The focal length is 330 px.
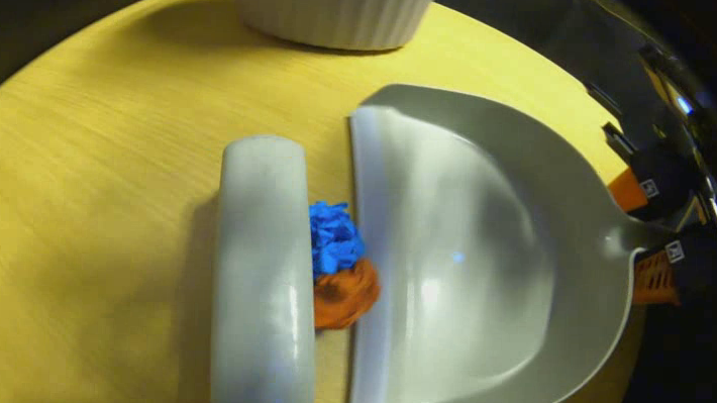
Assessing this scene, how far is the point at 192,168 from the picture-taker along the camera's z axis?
0.161 meters

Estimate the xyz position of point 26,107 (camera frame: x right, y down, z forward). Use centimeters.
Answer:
(-26.3, -12.1, 15.8)

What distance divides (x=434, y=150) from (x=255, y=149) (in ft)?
0.410

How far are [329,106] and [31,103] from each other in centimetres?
25.4

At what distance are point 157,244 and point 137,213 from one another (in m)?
0.025

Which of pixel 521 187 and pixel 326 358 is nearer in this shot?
pixel 326 358

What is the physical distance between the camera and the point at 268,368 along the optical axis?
88mm

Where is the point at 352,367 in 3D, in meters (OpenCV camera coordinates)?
(0.002, 0.090, 0.140)

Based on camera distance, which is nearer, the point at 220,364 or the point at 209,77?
the point at 220,364

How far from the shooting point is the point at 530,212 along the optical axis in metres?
0.213

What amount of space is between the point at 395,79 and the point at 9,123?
1.066ft

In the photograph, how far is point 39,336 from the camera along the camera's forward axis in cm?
9.3

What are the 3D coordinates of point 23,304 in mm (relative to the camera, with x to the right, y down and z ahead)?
(-183, 55, 97)

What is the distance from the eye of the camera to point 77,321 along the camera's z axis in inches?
4.14

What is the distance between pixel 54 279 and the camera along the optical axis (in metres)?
0.111

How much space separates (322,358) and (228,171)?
10.9 centimetres

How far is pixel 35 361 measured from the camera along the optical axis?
86mm

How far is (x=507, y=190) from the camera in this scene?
0.717 ft

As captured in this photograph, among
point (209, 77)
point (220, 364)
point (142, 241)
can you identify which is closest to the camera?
point (220, 364)

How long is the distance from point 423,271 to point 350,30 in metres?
0.201

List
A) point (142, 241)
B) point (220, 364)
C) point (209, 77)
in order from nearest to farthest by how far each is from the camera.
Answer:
1. point (220, 364)
2. point (142, 241)
3. point (209, 77)

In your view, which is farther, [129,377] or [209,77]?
[209,77]

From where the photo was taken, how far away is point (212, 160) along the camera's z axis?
0.167 m
